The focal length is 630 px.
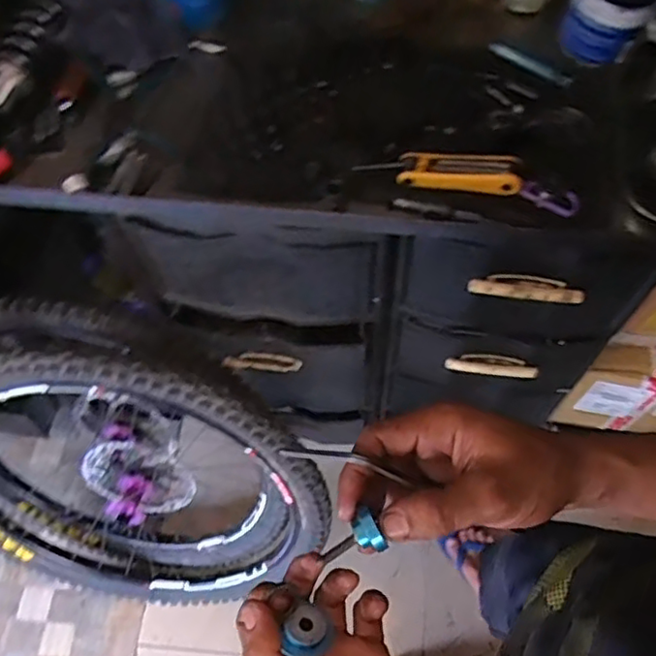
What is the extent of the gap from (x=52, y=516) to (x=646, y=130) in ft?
4.163

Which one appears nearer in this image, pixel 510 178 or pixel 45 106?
pixel 510 178

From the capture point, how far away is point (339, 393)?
125.5 cm

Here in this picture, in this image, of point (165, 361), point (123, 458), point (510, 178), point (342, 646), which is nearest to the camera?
point (342, 646)

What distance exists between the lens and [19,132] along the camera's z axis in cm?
78.7

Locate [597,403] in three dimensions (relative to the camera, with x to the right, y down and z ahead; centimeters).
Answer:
(50.3, 14.1, 113.3)

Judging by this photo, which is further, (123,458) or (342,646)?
(123,458)

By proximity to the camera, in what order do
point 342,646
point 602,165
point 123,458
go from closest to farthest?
point 342,646
point 602,165
point 123,458

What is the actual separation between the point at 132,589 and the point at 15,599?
0.283 m

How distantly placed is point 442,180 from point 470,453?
0.446 metres

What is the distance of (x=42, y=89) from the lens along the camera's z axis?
2.598 ft

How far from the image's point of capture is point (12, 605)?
1350 millimetres

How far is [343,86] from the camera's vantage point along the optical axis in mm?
809

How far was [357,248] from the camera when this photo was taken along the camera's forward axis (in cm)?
75.7

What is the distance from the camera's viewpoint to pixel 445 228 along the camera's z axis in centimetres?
69.3

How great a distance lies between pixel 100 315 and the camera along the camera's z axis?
3.038 feet

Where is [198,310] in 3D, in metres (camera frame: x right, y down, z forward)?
(-0.193, -0.024, 0.960)

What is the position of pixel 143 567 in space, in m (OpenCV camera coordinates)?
(-0.388, 0.507, 1.309)

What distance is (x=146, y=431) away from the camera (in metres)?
1.204

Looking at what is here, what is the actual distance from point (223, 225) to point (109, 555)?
0.903m

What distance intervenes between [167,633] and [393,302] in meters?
0.880

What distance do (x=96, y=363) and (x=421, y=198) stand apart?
1.599 feet

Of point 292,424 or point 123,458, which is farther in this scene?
point 292,424
